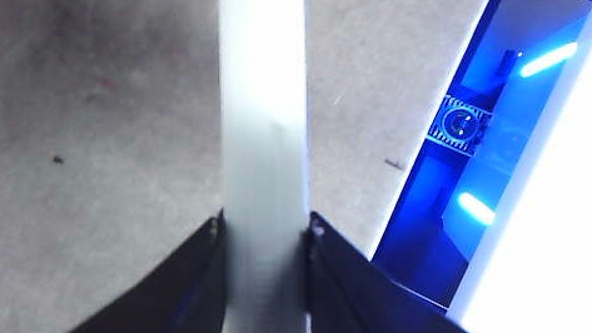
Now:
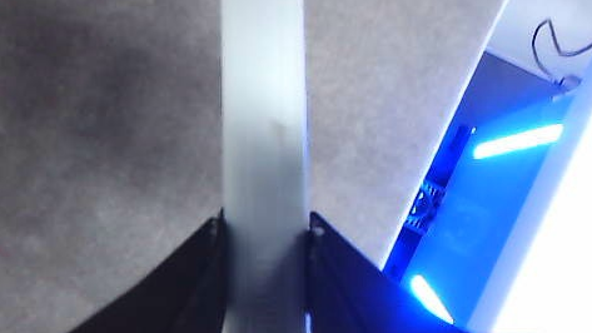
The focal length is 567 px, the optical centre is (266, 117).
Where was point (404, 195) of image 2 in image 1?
[463, 30]
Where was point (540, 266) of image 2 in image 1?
[590, 88]
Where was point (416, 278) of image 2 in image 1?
[463, 195]
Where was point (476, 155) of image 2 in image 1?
[523, 75]
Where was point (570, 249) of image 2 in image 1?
out of view
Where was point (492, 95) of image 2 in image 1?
[538, 18]
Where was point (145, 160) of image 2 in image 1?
hidden
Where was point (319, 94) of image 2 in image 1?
out of view
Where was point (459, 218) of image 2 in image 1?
[507, 134]
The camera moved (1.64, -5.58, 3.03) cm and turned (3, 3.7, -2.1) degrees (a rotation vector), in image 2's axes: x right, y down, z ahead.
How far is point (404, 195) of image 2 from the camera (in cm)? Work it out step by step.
Match in image 1: (463, 30)
Lens distortion: small
With the camera's turn undone = (463, 30) rotated by (-3, -3.7, 2.1) degrees = (424, 68)
Disparity in y = 68 − 195 = -127 px
Pixels from centre = 68 − 117 = -49 px
Depth = (focal length × move down − pixels from centre × move ahead) ÷ disparity = (567 × (-5.58) − (-49) × 3.03) ÷ (-127) = (-3163.86 − (-148.47)) ÷ (-127) = -3015.39 ÷ (-127) = 23.7 cm
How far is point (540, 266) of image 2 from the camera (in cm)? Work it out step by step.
Match in image 1: (590, 88)
Lens distortion: small
With the camera's turn undone = (590, 88) rotated by (-3, -3.7, 2.1) degrees = (543, 129)
Disparity in y = 129 − 266 = -137 px
Pixels from centre = 129 − 117 = 12 px
Depth = (focal length × move down − pixels from centre × move ahead) ÷ disparity = (567 × (-5.58) − 12 × 3.03) ÷ (-137) = (-3163.86 − 36.36) ÷ (-137) = -3200.22 ÷ (-137) = 23.4 cm
